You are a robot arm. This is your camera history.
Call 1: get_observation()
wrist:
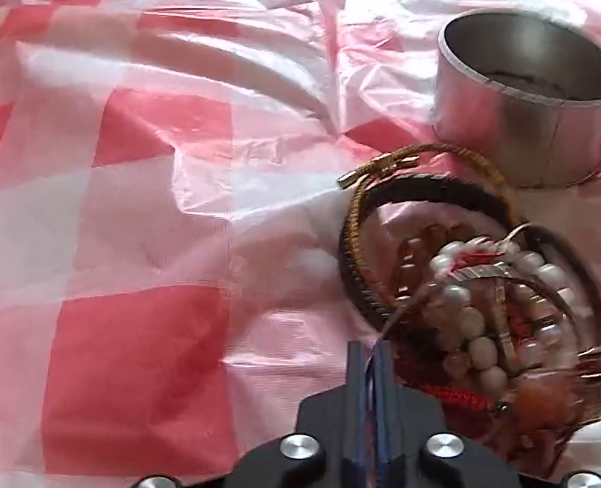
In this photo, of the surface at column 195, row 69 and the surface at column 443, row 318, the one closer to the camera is the surface at column 443, row 318.
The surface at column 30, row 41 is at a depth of 0.206 m.
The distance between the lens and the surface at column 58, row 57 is 0.200 m.
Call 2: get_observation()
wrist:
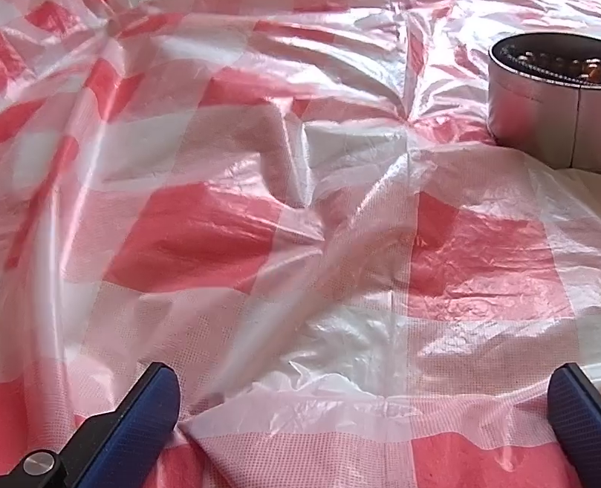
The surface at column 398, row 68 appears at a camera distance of 0.282 m.
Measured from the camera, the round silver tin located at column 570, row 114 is 0.189 m away.
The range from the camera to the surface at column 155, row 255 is 0.161 m.
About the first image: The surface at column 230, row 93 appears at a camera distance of 0.211 m.
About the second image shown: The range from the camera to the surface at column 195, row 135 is 0.211 m.
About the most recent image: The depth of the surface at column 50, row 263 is 0.149 m.
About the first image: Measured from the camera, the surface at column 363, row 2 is 0.297 m away.
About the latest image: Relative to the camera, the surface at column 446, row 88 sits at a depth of 0.276 m.
